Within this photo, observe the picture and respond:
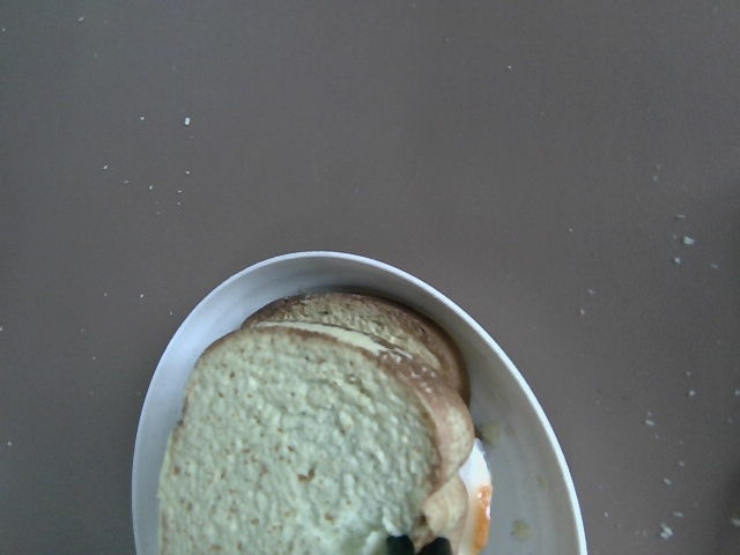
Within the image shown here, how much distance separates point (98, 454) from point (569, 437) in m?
0.27

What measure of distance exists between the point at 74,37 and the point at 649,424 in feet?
1.33

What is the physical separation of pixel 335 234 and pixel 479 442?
107mm

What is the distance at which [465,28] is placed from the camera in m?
0.21

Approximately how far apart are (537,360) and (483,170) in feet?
0.24

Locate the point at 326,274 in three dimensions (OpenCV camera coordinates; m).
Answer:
(-0.018, 0.000, 0.214)

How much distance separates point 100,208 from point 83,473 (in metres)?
0.16

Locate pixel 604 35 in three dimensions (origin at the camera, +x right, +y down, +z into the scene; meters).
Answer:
(0.081, -0.084, 0.186)

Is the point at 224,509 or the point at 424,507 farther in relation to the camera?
the point at 224,509

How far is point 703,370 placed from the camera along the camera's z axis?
0.539 feet

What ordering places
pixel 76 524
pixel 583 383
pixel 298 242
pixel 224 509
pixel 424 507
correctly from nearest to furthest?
pixel 424 507 < pixel 224 509 < pixel 583 383 < pixel 298 242 < pixel 76 524

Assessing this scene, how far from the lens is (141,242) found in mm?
307

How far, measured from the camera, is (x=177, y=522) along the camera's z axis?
0.547ft

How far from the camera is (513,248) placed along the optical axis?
197 mm

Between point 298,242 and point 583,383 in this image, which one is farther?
point 298,242

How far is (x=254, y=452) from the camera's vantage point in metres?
0.15

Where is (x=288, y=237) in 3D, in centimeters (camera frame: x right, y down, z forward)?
(-3.9, -1.8, 25.2)

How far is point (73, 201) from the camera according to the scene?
346 mm

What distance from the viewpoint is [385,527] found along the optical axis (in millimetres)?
131

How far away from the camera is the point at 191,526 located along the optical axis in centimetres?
16.3

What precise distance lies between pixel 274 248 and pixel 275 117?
6.4 cm

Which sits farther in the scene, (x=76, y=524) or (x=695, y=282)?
(x=76, y=524)

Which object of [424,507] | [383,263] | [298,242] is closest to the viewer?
[424,507]
